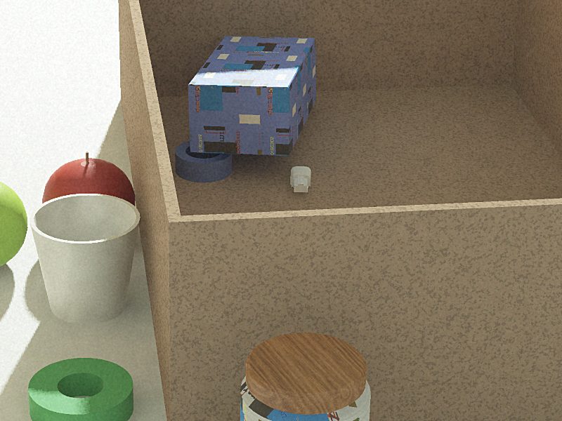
Under 2 m from the camera, the cup at 86,266?
Answer:
Yes
Under 0.99 m from the camera, the box at 253,96?
Answer:
No
Under 0.9 m from the camera, the plug at 301,178?
Answer:
No
Under 2 m from the camera, pixel 213,251?
Answer:
Yes
Under 0.7 m from the camera, pixel 236,384?
Answer:
No
Under 3.5 m from the camera, pixel 203,29?
Answer:
Yes
Give the depth of pixel 433,65 relative to the camera. In metres, please. Digits only.
Answer:
1.66
